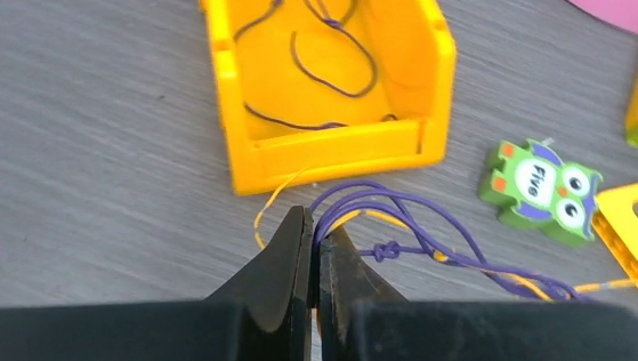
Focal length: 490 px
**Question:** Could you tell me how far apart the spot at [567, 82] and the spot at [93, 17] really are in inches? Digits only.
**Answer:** 13.0

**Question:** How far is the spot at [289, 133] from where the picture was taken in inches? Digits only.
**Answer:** 12.0

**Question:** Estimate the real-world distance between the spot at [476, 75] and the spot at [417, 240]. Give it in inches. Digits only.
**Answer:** 5.2

